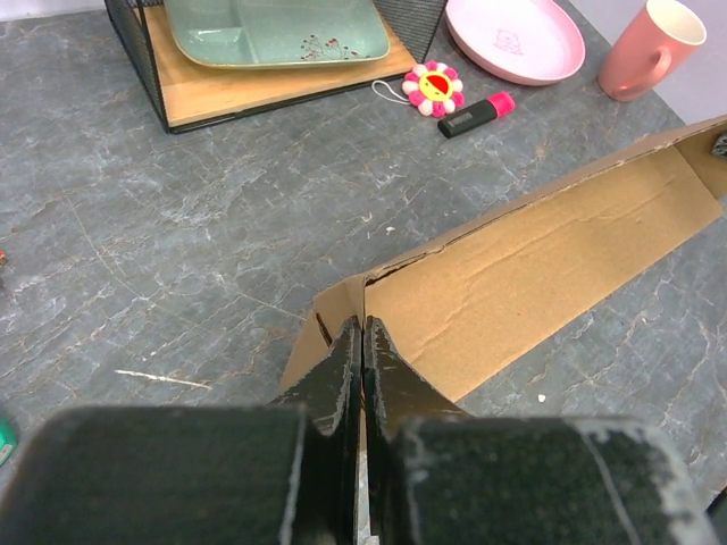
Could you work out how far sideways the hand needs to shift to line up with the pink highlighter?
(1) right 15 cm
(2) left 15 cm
1
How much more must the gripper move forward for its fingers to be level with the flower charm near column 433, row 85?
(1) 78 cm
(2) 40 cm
2
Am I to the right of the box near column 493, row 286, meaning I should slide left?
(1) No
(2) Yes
1
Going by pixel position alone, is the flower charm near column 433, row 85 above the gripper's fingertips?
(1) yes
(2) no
1
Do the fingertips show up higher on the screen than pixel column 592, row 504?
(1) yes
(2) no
1
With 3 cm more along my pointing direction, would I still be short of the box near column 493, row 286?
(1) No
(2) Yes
2
